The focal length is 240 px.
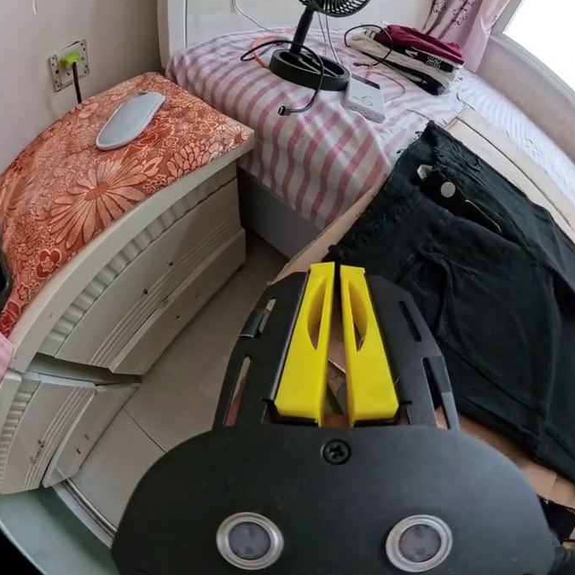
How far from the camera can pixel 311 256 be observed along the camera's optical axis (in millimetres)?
278

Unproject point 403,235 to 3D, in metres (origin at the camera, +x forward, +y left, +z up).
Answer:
(0.284, -0.150, 0.067)

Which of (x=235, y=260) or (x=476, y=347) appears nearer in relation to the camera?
(x=476, y=347)

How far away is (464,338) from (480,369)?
2.01 inches

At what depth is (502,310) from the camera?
0.262 meters

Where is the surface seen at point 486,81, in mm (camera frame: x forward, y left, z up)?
(1207, -1852, 2009)

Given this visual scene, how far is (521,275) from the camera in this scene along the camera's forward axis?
11.08 inches

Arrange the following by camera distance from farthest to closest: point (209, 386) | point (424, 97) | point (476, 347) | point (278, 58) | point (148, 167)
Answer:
1. point (209, 386)
2. point (424, 97)
3. point (278, 58)
4. point (148, 167)
5. point (476, 347)

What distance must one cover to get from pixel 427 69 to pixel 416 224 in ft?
3.060

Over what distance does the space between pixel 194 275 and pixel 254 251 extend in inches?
15.47

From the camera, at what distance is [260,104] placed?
0.445m

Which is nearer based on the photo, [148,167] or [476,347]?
[476,347]

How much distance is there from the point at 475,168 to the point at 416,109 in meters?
0.306

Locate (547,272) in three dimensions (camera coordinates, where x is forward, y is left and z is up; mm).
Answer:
(289, -508, 16)

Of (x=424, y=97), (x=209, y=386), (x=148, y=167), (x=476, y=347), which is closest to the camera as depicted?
(x=476, y=347)

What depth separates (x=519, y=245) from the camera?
1.017 ft

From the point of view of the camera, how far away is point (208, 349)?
3.171 ft

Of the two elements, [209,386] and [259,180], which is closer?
[259,180]

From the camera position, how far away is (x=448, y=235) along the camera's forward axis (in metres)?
0.291

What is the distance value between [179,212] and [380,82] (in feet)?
2.473

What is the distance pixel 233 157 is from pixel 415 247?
0.410 metres

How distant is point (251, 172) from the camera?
0.619m

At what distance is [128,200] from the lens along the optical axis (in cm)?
34.5
